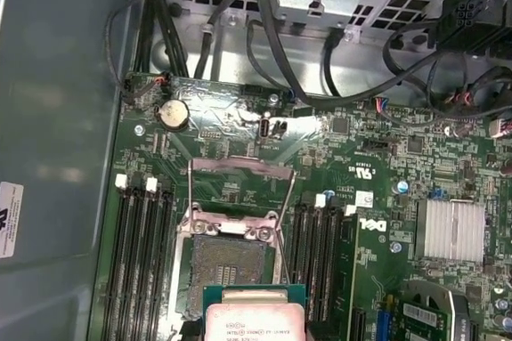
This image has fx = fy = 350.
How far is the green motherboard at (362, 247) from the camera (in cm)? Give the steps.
Physical span: about 30.4 cm
Edge pixels: (104, 219), (511, 264)
Span in the image = sqrt((511 - 104)^2 + (264 - 219)^2) = 409 px
Depth = focal length * physical span / span in the image = 350 * 30.4 / 409 = 26.0 cm
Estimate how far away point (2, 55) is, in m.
0.123
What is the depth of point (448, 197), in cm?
26.4
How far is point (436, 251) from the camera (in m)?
0.249
